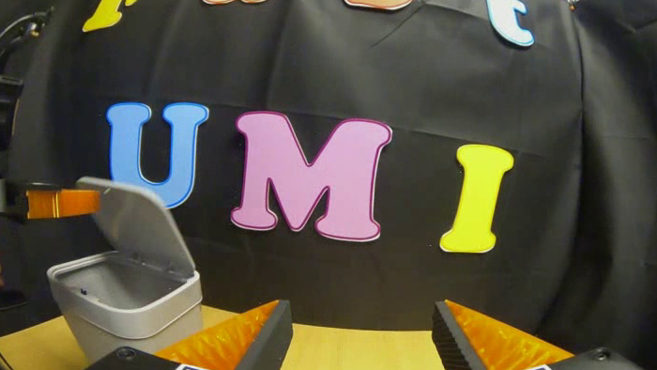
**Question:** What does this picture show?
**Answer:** A gripper camera looks across a table at a small grey bin with its lid raised, in front of a black cloth with colourful letters on it.

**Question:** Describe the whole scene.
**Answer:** Large blue, pink and yellow letters spelling UMI hang on a black cloth backdrop, with parts of more letters cut off above them. On the left, a small grey bin sits on a light wooden table with its lid open, and another orange and black gripper reaches in beside the lid. The camera's own gripper fingers, black with orange parts, show at the bottom edge.

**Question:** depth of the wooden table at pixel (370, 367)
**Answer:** Looks like 0.570 m.

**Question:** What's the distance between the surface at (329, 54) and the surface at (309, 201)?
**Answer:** My estimate is 0.401 m.

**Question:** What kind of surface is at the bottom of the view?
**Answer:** It is a light, yellowish wooden tabletop.

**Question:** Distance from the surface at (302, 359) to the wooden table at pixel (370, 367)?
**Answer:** Around 0.159 m, point to point.

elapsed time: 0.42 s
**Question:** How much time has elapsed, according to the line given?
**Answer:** 0.42 s

